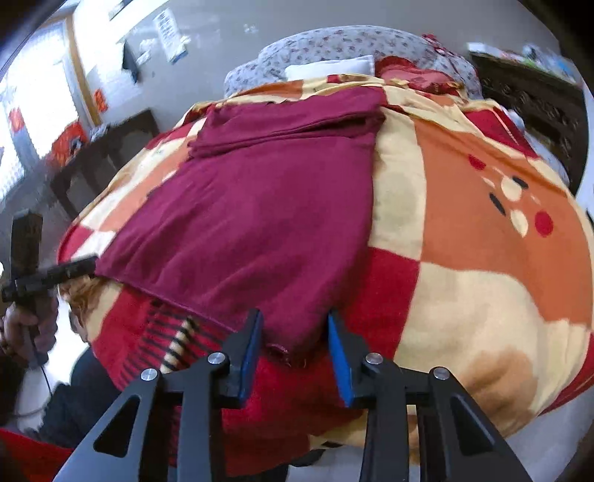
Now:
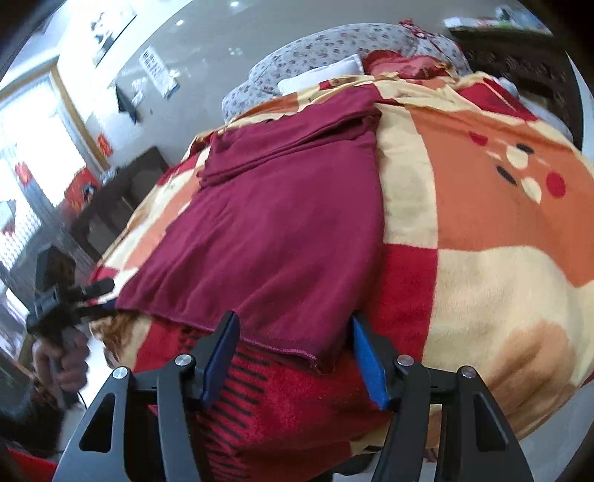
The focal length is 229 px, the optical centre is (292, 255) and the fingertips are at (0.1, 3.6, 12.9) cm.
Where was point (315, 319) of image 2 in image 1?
[293, 312]
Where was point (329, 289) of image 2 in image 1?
[309, 283]
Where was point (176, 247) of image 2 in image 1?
[156, 215]
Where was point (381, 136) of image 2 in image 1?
[381, 140]
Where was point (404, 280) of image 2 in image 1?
[383, 286]
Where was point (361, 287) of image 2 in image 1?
[341, 286]
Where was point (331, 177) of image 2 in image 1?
[324, 170]
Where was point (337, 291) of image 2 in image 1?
[317, 287]
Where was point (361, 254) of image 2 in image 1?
[345, 253]
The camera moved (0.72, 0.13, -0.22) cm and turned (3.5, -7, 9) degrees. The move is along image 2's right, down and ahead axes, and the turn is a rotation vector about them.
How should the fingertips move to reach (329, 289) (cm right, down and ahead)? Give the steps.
Match in image 1: (309, 283)
Lens distortion: small
Corrected for the turn = (309, 283) rotated by (-3.5, 7, -9) degrees = (343, 293)
Parallax in x = 343 - 329 = 14 px
Pixels from centre = 343 - 292 = 51 px
Depth = (focal length · move right - pixels from centre · move ahead) / parallax = (229 · 0.72 - 51 · (-0.22)) / 14 = (164.88 - (-11.22)) / 14 = 176.1 / 14 = 12.6 cm
Right of the camera = (x - centre x) · depth / focal length = (329 - 292) · 12.6 / 229 = 2.0 cm
Down from the camera = (y - centre y) · depth / focal length = (289 - 255) · 12.6 / 229 = 1.9 cm
From the fingertips = (right, down, depth) - fingertips = (2.0, 1.9, 12.6) - (0.1, 3.6, 12.9) = (1.9, -1.7, -0.3) cm
Is that point where the fingertips would close? maybe
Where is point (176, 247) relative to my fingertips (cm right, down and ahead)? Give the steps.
Match in image 1: (156, 215)
Lens distortion: too large to triangulate
Estimated depth ≈ 29.0 cm
Right of the camera ≈ -16.1 cm
Down from the camera ≈ -1.2 cm
From the fingertips = (right, down, depth) - fingertips = (-16.1, -1.2, 29.0) - (0.1, 3.6, 12.9) = (-16.2, -4.8, 16.1) cm
Is that point where the fingertips would close? no
